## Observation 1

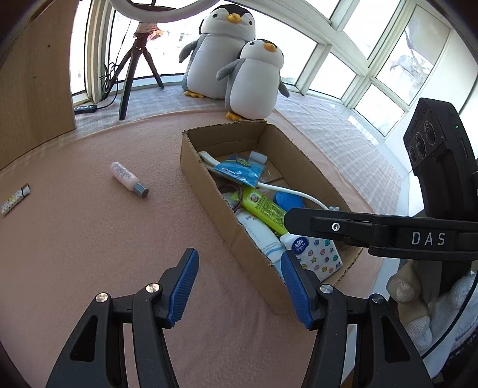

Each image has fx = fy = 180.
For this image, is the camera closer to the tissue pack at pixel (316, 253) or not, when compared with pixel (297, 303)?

No.

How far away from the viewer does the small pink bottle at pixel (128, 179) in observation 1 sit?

Roughly 21.0 cm.

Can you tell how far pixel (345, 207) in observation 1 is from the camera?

Roughly 25.1 cm.

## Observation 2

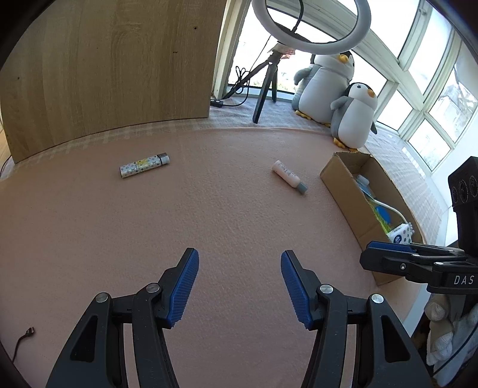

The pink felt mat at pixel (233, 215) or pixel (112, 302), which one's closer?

Pixel (112, 302).

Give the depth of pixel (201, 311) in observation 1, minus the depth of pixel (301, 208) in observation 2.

-12.0 cm.

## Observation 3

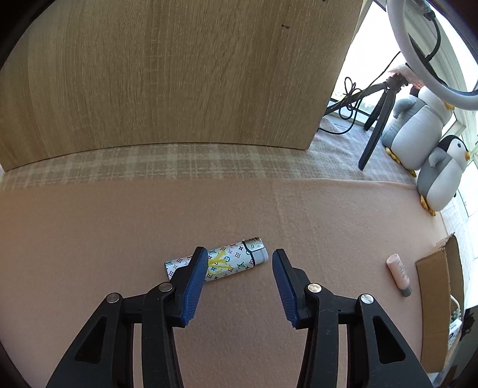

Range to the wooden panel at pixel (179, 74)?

Roughly 13.7 cm.

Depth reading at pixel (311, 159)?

Roughly 23.9 cm.

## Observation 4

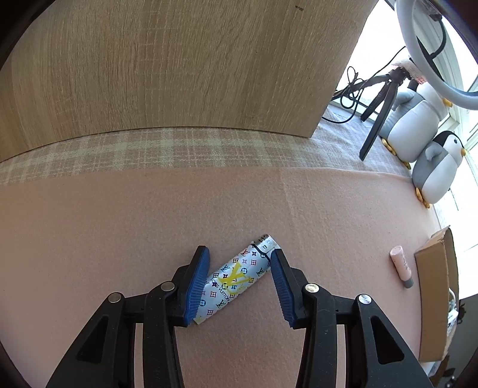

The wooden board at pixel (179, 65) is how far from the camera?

Roughly 11.1 cm.

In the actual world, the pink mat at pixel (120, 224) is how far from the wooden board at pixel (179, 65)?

Roughly 13.1 cm.

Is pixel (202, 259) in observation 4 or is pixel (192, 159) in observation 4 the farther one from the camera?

Pixel (192, 159) in observation 4.

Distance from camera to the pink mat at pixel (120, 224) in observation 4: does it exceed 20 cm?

No.

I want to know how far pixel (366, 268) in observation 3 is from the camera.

Roughly 17.1 cm.

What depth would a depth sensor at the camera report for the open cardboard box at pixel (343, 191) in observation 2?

Roughly 29.2 cm.

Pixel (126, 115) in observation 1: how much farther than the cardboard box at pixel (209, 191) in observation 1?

Roughly 10.3 cm.

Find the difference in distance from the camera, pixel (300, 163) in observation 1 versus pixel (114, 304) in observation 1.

Roughly 22.8 cm.

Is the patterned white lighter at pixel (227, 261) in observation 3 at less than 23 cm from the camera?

Yes.

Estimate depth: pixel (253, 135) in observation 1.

Roughly 31.6 cm.

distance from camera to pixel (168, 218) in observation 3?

Roughly 15.5 cm.

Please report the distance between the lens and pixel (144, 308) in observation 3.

Roughly 6.1 cm.

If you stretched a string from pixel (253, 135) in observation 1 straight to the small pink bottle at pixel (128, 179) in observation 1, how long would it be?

Roughly 22.0 cm.

